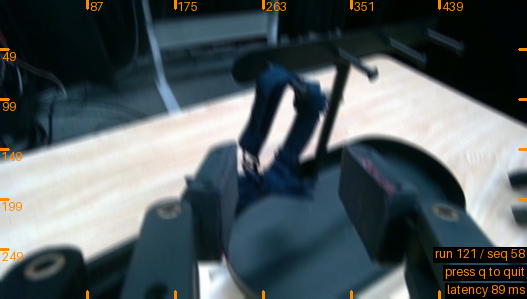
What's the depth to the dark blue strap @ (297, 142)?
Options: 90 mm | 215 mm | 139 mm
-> 215 mm
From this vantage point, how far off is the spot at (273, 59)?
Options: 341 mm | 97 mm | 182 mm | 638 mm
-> 182 mm
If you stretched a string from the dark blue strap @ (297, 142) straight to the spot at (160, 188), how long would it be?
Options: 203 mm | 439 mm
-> 203 mm
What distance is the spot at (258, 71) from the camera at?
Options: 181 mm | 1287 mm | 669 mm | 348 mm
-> 181 mm
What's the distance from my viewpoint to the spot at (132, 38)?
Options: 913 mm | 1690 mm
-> 1690 mm
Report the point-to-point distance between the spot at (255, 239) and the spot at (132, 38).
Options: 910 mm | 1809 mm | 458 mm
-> 1809 mm
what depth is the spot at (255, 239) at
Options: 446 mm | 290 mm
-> 290 mm
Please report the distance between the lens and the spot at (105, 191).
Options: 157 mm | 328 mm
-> 328 mm
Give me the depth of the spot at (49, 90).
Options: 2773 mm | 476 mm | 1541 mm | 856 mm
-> 1541 mm
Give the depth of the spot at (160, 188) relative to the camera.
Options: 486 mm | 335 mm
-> 335 mm
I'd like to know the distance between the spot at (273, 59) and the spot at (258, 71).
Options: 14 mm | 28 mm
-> 14 mm
